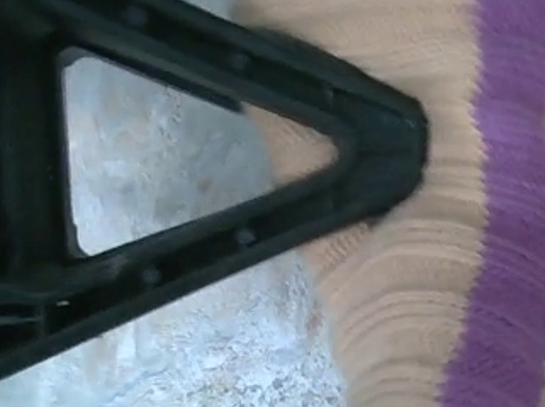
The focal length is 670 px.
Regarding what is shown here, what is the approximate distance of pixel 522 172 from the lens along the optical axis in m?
0.097

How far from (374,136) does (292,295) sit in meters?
0.061

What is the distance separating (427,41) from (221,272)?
49mm

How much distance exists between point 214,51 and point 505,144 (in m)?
0.045

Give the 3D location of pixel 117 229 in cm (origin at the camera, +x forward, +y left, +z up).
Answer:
(21.2, 4.7, -0.9)

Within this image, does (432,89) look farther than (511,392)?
Yes

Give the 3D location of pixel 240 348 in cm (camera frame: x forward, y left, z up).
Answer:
(16.5, 0.8, -3.6)

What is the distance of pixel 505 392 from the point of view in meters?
0.083

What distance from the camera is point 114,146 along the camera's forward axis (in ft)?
0.727

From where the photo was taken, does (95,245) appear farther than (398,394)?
Yes

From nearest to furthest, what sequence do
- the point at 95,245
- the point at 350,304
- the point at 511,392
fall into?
the point at 511,392 → the point at 350,304 → the point at 95,245

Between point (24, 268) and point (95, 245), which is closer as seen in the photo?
point (24, 268)

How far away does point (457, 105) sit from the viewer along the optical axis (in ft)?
0.340

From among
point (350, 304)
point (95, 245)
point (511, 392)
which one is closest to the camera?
point (511, 392)

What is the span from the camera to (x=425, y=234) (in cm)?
9.9

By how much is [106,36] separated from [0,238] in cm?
3.0

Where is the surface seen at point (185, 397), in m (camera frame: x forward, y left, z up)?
(0.176, 0.023, -0.052)

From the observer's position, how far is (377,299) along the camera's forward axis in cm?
9.9

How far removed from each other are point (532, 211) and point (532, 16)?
3.1 centimetres

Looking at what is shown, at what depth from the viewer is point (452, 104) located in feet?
0.341

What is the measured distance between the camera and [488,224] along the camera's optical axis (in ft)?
0.315

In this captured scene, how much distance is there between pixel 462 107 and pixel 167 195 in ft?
0.367

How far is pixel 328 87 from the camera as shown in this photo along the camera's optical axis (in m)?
0.104
